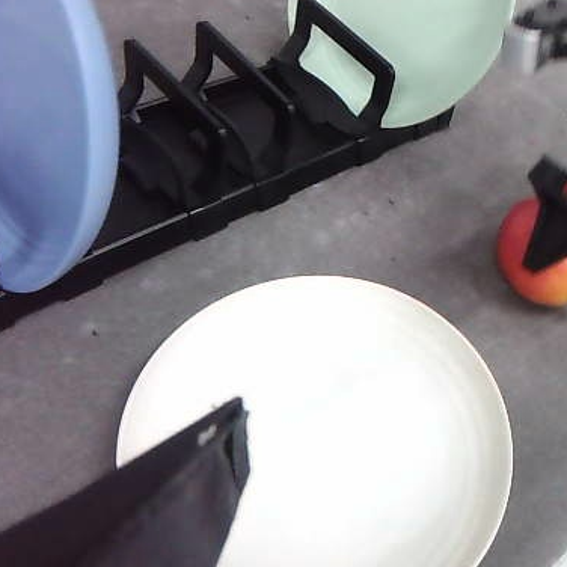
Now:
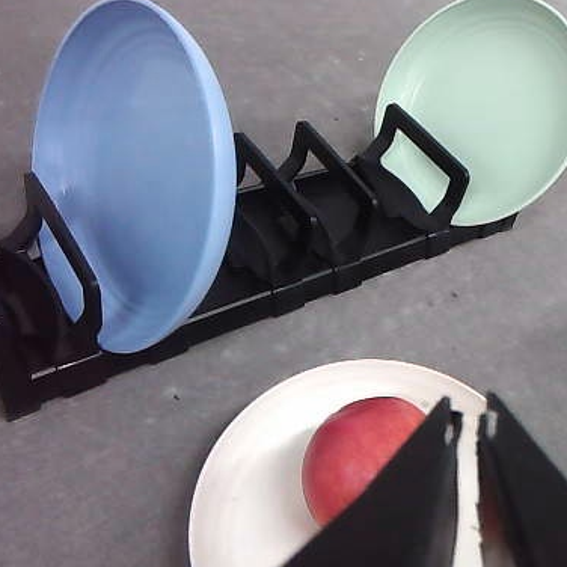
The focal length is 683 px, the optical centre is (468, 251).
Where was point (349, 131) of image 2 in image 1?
[263, 31]
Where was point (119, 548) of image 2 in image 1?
[48, 494]
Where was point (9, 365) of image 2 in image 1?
out of view
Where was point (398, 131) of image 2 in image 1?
[314, 27]
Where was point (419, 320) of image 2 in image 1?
[355, 231]
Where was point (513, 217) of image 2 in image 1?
[448, 115]
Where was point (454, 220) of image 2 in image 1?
[384, 122]
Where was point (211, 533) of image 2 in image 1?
hidden
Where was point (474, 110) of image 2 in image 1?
out of view
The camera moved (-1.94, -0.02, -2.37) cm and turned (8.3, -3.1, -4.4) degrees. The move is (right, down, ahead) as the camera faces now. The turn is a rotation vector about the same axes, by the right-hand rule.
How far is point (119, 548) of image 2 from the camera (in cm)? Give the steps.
Match in image 1: (48, 494)
Lens distortion: small
With the camera's turn undone = (48, 494) rotated by (-8.3, 3.1, 4.4) degrees = (53, 568)
Parallax in x = 53 - 119 = -66 px
Pixels from centre = 53 - 468 = -415 px
Depth = (focal length × move right - pixels from centre × move ahead) / parallax = (683 × (-1.94) - (-415) × (-2.37)) / (-66) = (-1325.02 - 983.55) / (-66) = -2308.57 / (-66) = 35.0 cm
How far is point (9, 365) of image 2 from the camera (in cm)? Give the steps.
Match in image 1: out of view, so can't triangulate
Estimated depth ≈ 35.8 cm
